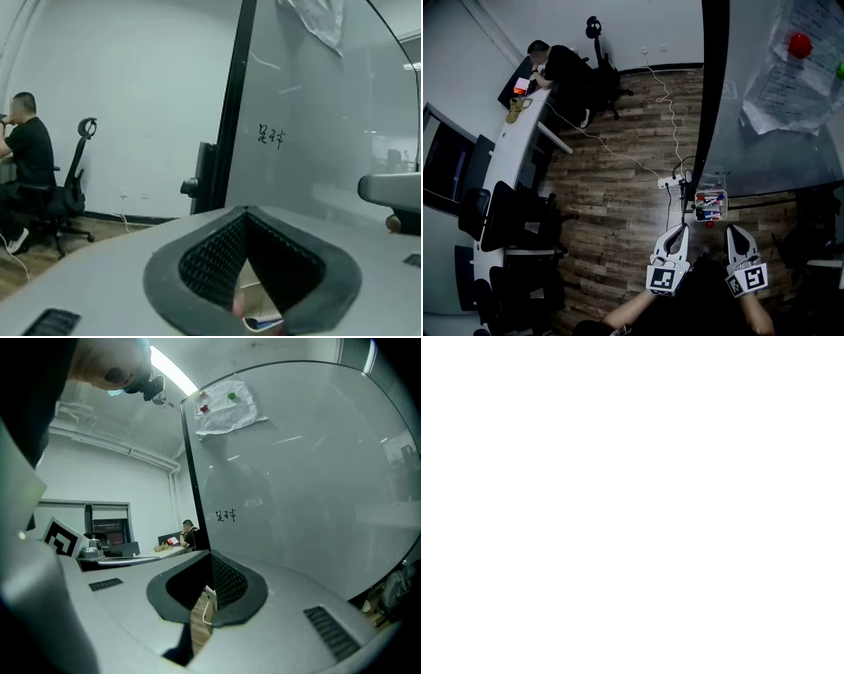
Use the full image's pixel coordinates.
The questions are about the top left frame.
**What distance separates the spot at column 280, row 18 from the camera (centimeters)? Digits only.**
20.5

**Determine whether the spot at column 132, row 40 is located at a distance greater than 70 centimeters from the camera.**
Yep

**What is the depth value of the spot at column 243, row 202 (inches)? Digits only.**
9.8

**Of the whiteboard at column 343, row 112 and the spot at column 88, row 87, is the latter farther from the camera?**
Yep

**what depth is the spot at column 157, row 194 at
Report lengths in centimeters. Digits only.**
204.8

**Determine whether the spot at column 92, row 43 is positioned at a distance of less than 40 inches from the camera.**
Nope

